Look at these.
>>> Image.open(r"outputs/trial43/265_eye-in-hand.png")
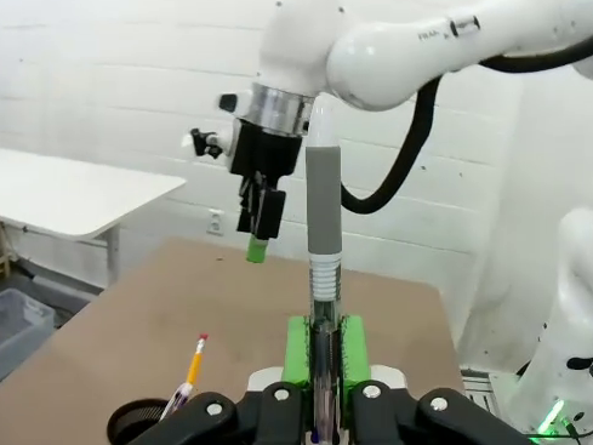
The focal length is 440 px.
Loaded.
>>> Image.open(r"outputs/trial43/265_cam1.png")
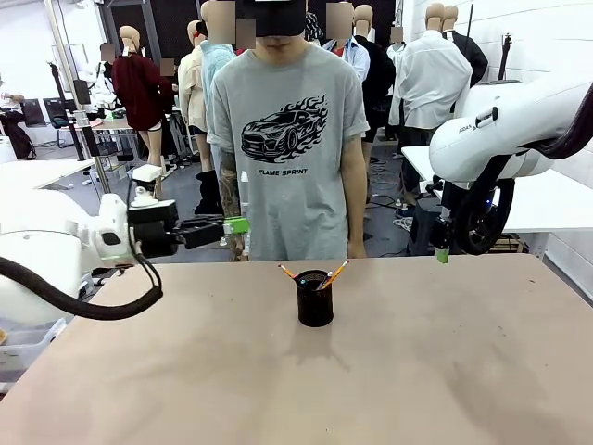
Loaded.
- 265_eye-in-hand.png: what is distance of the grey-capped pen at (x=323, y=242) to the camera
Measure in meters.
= 0.120
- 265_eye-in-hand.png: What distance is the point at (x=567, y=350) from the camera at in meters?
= 0.609
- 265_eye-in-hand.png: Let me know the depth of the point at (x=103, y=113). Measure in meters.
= 1.844
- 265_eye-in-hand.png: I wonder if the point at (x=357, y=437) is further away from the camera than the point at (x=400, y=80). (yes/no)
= No
